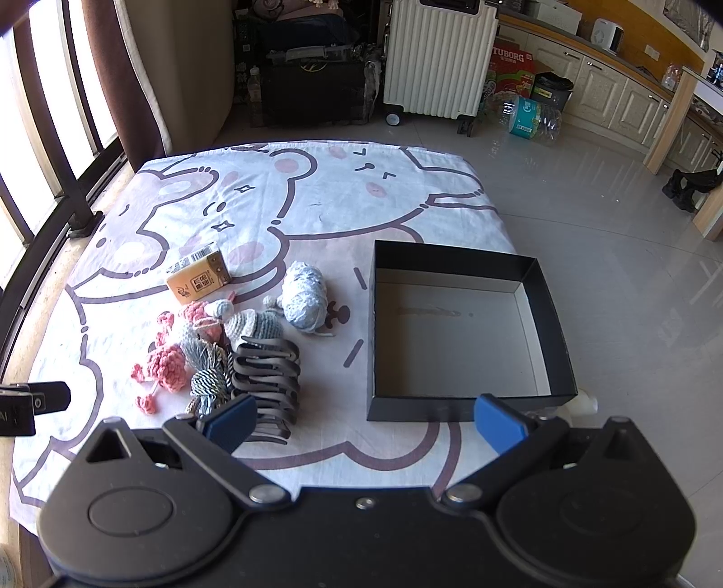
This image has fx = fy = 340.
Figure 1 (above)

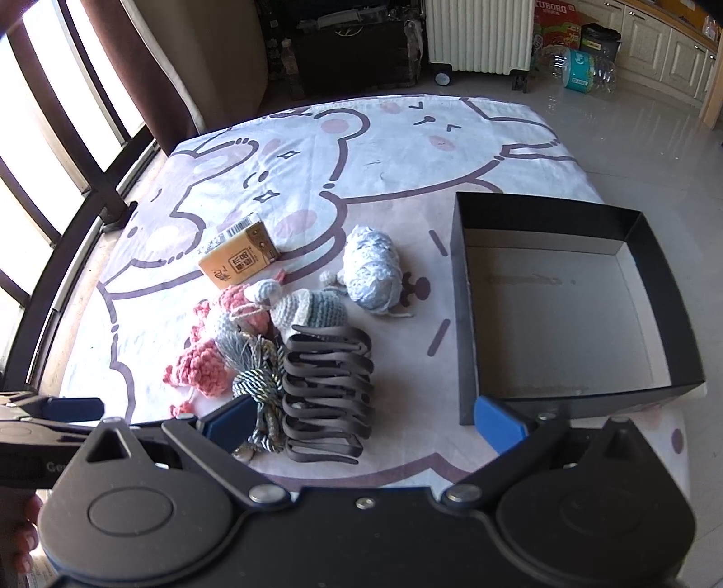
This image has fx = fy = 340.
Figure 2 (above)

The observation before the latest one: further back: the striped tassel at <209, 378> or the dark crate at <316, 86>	the dark crate
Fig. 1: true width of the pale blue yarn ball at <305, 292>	2.1 inches
